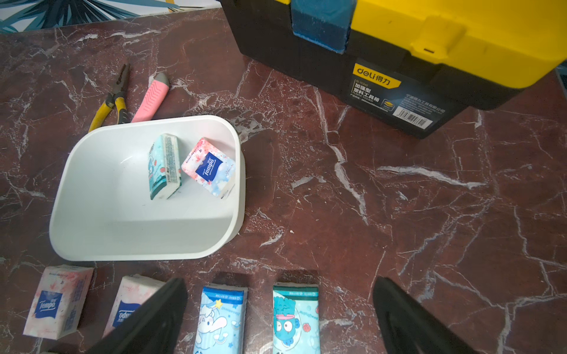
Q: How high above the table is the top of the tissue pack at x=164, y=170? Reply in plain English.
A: It reaches 0.051 m.
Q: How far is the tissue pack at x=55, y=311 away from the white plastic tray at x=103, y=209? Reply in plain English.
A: I'd say 0.126 m.
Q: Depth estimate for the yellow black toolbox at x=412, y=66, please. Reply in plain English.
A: 0.183 m from the camera.
